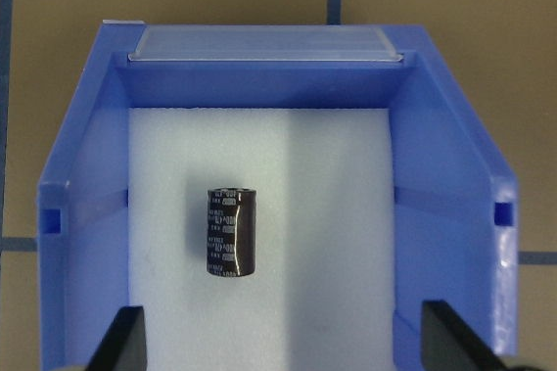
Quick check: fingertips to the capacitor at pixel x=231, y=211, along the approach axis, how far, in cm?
11.6cm.
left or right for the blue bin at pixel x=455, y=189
Right.
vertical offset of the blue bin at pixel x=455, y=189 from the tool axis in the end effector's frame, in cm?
3.0cm up.
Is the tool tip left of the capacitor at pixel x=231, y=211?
No.
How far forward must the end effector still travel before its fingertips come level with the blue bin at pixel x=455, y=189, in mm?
75mm.
